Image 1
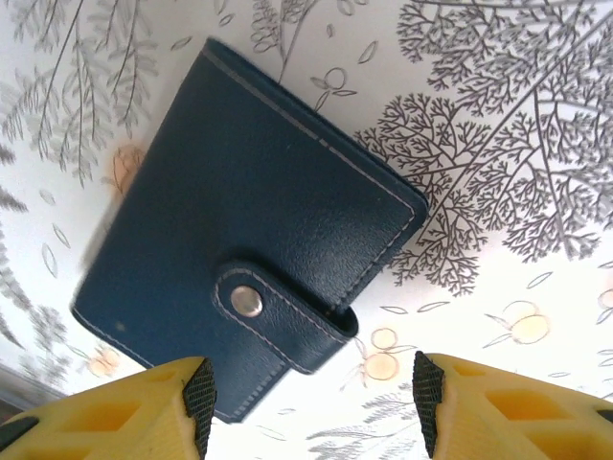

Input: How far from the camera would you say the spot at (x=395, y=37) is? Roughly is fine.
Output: Around 98 mm
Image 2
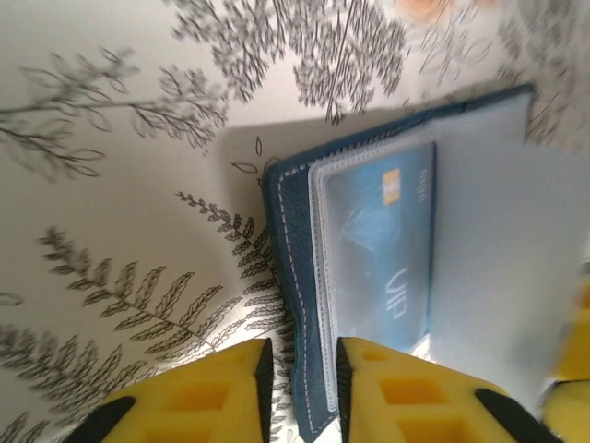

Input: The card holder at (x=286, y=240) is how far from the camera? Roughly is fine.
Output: Around 96 mm
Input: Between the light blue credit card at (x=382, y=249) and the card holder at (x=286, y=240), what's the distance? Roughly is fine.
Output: Around 37 mm
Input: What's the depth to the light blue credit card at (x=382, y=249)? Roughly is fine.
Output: Around 116 mm
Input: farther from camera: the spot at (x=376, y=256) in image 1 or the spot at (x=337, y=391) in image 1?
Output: The spot at (x=337, y=391) in image 1
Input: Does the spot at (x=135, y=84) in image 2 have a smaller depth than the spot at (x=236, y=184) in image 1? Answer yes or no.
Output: Yes
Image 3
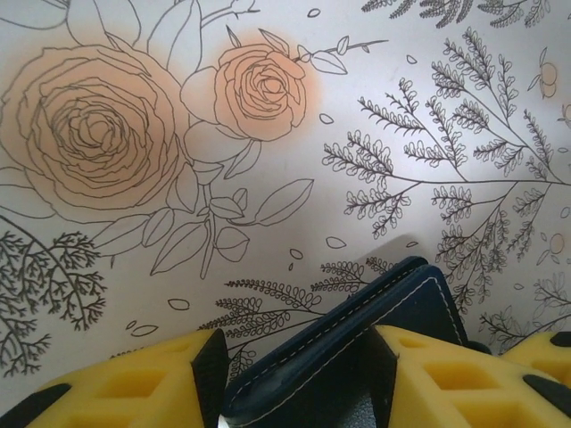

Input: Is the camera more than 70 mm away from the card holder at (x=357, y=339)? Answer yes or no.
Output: Yes
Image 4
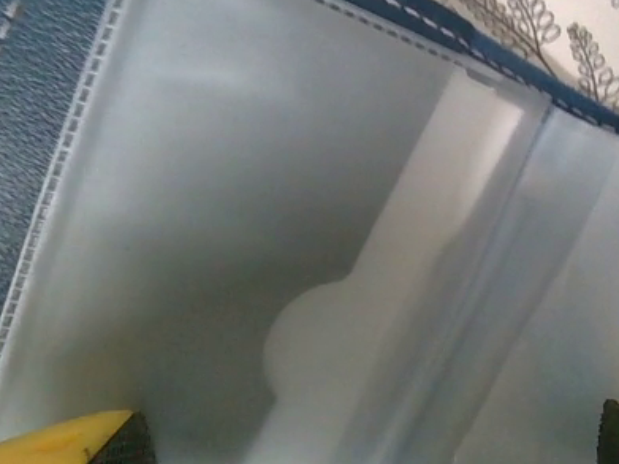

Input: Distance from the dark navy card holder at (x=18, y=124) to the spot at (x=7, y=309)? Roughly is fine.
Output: Around 30 mm
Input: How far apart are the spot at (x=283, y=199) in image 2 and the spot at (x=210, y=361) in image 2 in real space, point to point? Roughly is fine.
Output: Around 41 mm
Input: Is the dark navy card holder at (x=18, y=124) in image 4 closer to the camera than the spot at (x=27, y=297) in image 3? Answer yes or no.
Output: No
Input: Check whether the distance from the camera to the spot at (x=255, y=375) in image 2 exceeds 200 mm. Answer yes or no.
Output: No
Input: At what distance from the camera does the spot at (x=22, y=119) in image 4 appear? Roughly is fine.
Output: Around 101 mm
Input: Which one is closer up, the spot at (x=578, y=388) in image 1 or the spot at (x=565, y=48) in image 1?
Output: The spot at (x=565, y=48) in image 1
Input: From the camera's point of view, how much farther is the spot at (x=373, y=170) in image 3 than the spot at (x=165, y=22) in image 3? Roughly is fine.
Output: Around 25 mm
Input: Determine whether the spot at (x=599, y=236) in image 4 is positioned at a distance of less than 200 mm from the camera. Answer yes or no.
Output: Yes
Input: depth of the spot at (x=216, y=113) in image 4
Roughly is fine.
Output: Around 97 mm
